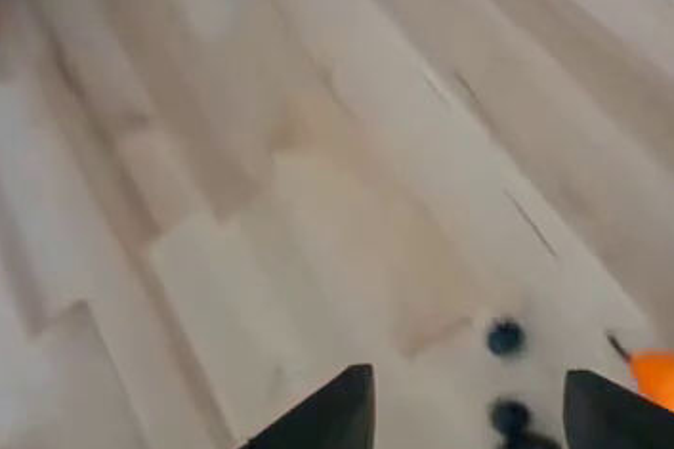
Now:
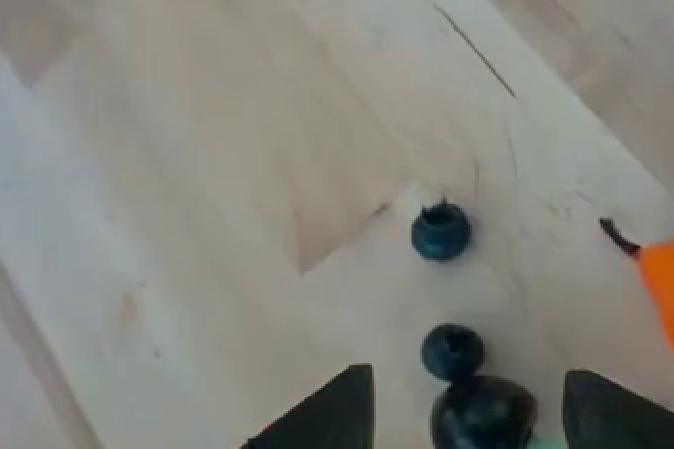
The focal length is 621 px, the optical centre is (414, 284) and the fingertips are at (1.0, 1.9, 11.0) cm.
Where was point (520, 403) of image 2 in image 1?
out of view
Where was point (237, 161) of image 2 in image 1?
[365, 283]
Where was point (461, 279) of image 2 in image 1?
[515, 369]
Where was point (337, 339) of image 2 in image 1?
[428, 404]
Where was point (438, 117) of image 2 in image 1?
[504, 264]
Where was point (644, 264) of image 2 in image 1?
[634, 365]
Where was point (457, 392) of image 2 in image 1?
[511, 441]
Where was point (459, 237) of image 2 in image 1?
[515, 342]
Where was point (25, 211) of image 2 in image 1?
[208, 305]
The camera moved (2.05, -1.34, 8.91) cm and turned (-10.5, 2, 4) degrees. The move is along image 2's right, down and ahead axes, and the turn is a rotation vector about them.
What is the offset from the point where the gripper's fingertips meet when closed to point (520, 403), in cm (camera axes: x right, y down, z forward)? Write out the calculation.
In image 1: out of view, so can't triangulate
Estimated depth ≈ 14.4 cm
Right of the camera = (x - centre x) * depth / focal length = (520 - 414) * 14.4 / 621 = 2.5 cm
Down from the camera = (y - centre y) * depth / focal length = (403 - 284) * 14.4 / 621 = 2.8 cm
Offset = (right, down, depth) - fingertips = (2.5, 2.8, 14.4) - (1.0, 1.9, 11.0) = (1.5, 0.9, 3.4) cm
Between the fingers? no
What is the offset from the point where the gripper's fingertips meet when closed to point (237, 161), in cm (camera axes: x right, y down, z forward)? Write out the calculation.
In image 1: (365, 283)
Lens distortion: small
Corrected for the turn = (365, 283) rotated by (10.5, -2, -4) degrees = (338, 172)
Parallax in x = 338 - 237 = 101 px
Pixels from centre = 338 - 414 = -76 px
Depth = (focal length * move right - pixels from centre * move ahead) / parallax = (621 * 2.05 - (-76) * 8.91) / 101 = (1273.05 - (-677.16)) / 101 = 1950.21 / 101 = 19.3 cm
Right of the camera = (x - centre x) * depth / focal length = (237 - 414) * 19.3 / 621 = -5.5 cm
Down from the camera = (y - centre y) * depth / focal length = (161 - 284) * 19.3 / 621 = -3.8 cm
Offset = (right, down, depth) - fingertips = (-5.5, -3.8, 19.3) - (1.0, 1.9, 11.0) = (-6.5, -5.7, 8.3) cm
Between the fingers? no
